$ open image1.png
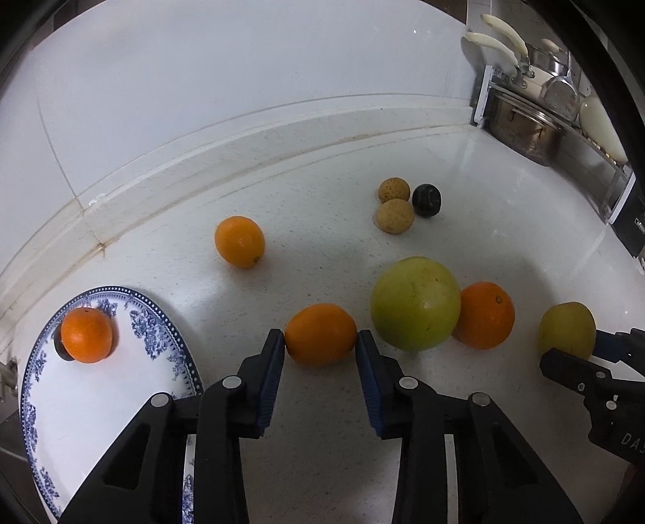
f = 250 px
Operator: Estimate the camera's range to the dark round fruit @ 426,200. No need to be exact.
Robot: About 18 centimetres.
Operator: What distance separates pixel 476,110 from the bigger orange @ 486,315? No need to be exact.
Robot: Somewhere around 54 centimetres.
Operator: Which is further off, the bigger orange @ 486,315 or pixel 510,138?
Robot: pixel 510,138
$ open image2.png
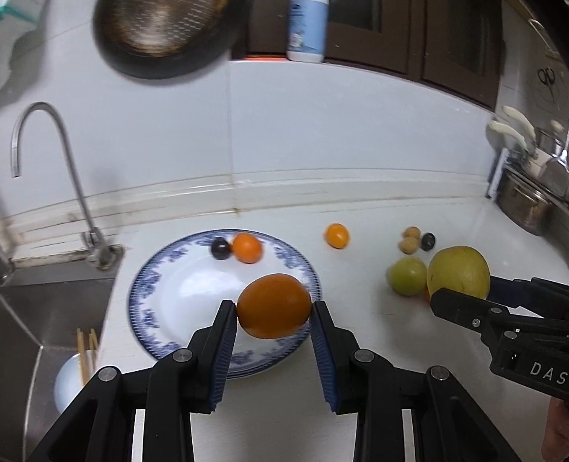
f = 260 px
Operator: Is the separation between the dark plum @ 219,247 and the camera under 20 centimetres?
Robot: no
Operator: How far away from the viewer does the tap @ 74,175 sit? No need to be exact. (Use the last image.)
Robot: It's 24 centimetres away.
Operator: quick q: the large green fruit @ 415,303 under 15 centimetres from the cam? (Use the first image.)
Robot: yes
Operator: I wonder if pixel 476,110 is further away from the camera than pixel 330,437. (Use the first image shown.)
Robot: yes
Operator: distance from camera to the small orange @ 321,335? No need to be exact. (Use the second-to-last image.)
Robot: Approximately 11 centimetres.
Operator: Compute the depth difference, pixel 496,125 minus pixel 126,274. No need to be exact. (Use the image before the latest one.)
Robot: Pixel 496,125 sits 20 centimetres further back.
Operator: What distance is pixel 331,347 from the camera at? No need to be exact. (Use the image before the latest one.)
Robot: Around 11 centimetres.
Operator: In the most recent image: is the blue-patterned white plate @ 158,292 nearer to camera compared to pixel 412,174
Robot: yes
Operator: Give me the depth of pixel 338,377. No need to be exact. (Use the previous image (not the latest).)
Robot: Somewhere near 12 centimetres.
